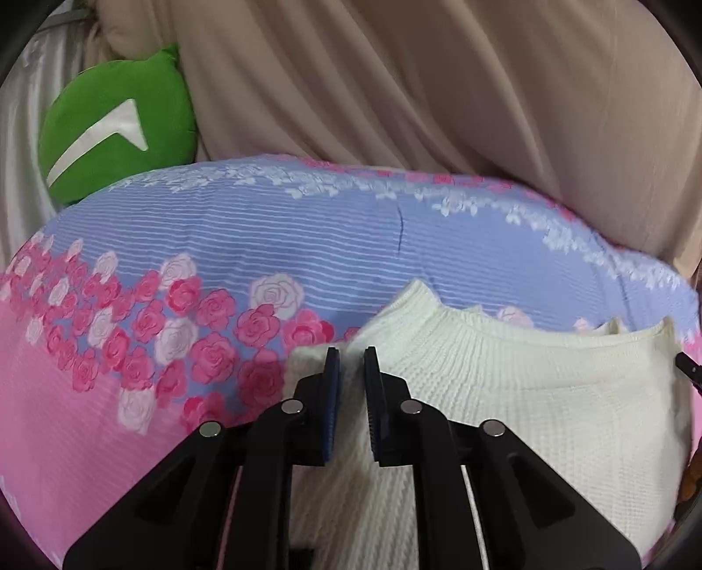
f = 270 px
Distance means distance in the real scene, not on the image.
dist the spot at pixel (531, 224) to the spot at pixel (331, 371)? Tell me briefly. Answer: ~287 millimeters
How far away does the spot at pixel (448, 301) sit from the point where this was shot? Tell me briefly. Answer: The depth is 193 millimeters.
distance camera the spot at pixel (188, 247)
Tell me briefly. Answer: About 198 millimeters.
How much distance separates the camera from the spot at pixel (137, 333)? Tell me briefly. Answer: The camera is 145 millimeters from the spot at pixel (137, 333).
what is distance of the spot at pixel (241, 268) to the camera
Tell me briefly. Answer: Depth: 190 millimeters.
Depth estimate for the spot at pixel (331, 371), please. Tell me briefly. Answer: 99 millimeters, roughly.
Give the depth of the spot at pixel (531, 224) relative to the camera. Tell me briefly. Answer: Its depth is about 257 millimeters.
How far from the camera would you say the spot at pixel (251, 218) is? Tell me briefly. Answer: It's 222 millimeters away.
